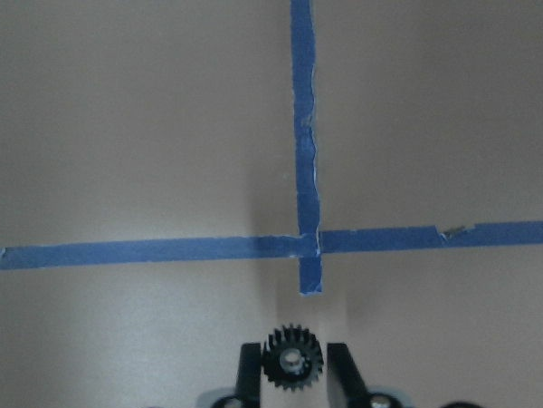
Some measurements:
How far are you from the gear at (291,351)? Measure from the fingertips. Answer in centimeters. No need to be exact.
2

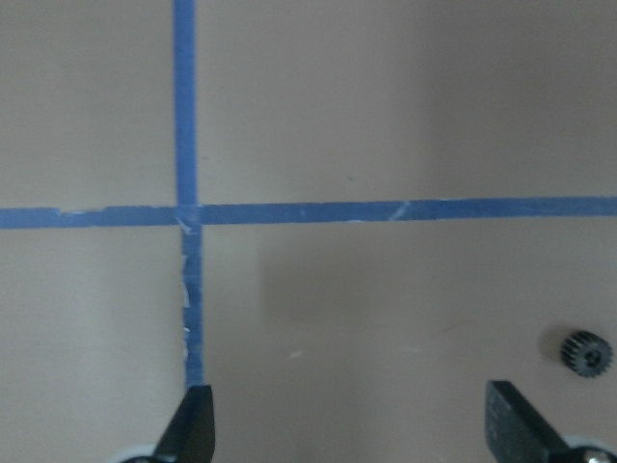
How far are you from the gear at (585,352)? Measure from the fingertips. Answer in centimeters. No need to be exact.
14

